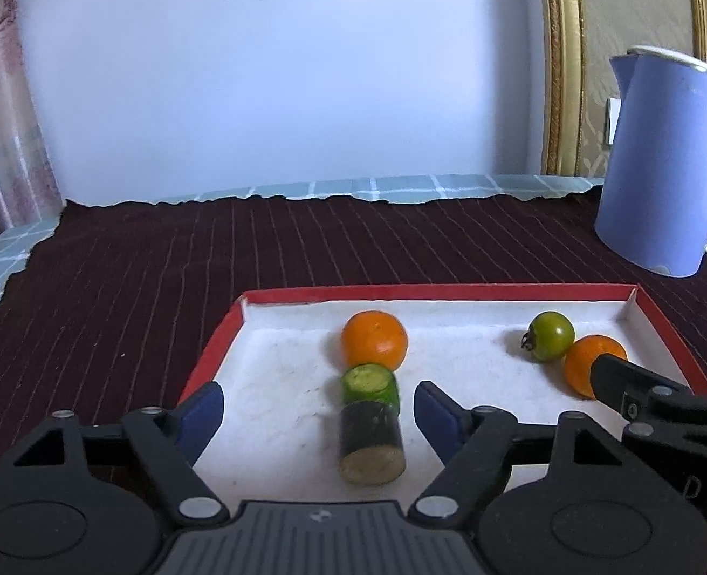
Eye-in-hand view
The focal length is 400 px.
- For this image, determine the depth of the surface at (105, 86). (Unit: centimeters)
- Somewhere near 74.2cm.
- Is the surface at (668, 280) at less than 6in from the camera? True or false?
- False
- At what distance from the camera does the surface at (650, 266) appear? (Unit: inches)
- The depth is 13.9in.
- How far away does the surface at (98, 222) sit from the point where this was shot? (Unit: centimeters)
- Estimated at 52.6cm.
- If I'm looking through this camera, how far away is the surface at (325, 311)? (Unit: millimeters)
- About 290mm.
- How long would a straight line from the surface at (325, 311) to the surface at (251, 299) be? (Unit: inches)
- roughly 2.2in
